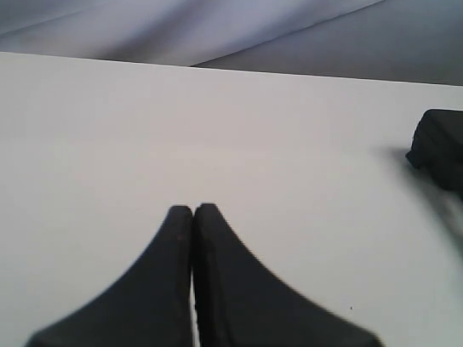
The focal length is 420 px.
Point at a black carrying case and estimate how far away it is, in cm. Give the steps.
Position in the image: (440, 144)
Endpoints: (434, 109), (434, 181)
Size in pixels = 181 - 109 = 72 px
Actual size ≈ 7.8 cm
Distance = focal length · actual size / size in pixels = 420 · 7.8 / 72 = 45.5 cm
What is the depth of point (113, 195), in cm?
41.2
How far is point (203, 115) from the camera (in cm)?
55.4
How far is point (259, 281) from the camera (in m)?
0.076
